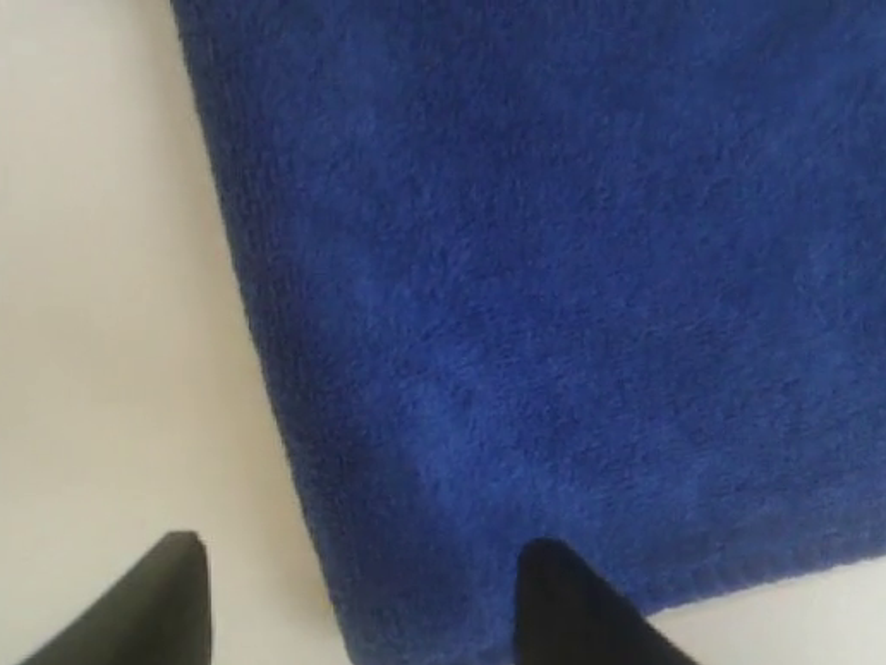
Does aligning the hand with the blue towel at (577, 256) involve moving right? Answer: yes
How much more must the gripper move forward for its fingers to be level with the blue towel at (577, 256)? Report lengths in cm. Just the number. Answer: 4.8
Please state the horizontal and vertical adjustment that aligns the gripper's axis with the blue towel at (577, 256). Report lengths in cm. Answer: 3.9 right, then 3.9 up
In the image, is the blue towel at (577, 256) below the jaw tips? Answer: no
